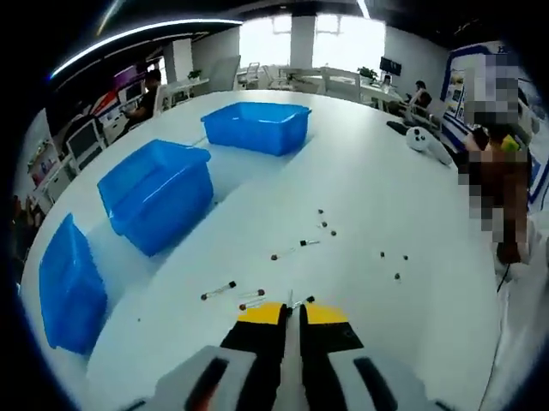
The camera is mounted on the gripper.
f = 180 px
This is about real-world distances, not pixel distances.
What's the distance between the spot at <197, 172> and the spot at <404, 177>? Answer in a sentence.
Between the spot at <197, 172> and the spot at <404, 177>, the distance is 29.4 cm.
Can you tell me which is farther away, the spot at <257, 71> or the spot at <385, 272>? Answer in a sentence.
Between the spot at <257, 71> and the spot at <385, 272>, the greater distance from the camera belongs to the spot at <257, 71>.
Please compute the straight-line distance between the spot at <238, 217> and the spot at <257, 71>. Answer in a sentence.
The spot at <238, 217> and the spot at <257, 71> are 420.8 cm apart.
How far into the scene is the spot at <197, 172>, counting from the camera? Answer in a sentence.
The distance between the lens and the spot at <197, 172> is 15.8 cm.
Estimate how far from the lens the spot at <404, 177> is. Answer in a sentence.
The depth of the spot at <404, 177> is 24.6 cm.
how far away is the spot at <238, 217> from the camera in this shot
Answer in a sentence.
The camera sees the spot at <238, 217> at a depth of 18.2 cm.
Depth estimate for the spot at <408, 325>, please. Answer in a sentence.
The spot at <408, 325> is at a depth of 10.8 cm.
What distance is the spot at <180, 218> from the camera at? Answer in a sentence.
Along the camera's viewing axis, the spot at <180, 218> is 15.9 cm out.
